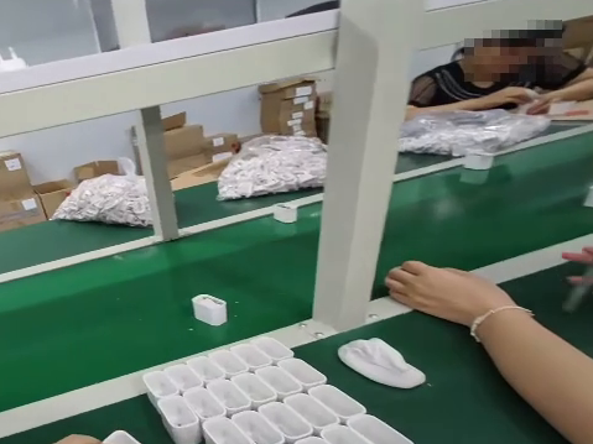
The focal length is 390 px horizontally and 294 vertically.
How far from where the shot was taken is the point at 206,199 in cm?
118.1

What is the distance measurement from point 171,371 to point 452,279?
15.12 inches

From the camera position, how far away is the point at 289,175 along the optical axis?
3.997 feet

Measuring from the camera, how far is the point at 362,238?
1.709ft

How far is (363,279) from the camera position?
1.862ft

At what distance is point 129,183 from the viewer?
99.3 cm

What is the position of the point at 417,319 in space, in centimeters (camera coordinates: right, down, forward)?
(13.5, 16.5, 64.5)

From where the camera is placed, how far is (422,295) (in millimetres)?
660

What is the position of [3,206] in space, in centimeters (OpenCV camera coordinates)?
(-206.7, -23.4, 258.8)

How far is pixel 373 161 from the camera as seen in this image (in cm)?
48.1

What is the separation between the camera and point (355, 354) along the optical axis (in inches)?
20.79

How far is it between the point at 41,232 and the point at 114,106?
0.816m

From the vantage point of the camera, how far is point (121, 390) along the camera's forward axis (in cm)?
42.2

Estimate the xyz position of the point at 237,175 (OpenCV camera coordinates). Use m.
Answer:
(-0.142, -0.176, 1.220)
